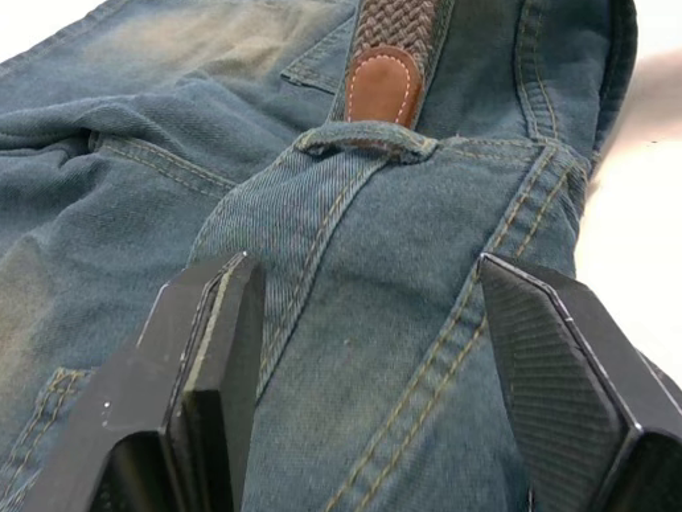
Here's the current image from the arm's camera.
| distance camera to the surface at [681, 282] | 6.5 in. |
| the surface at [463, 469] range from camera | 4.7 in. |
| nearer to lens (the surface at [454, 220] / the surface at [599, 135]) | The surface at [454, 220]. |
| depth to the surface at [502, 289] | 3.6 in. |
| the surface at [681, 282] ↔ the surface at [196, 433] distance | 6.5 in. |
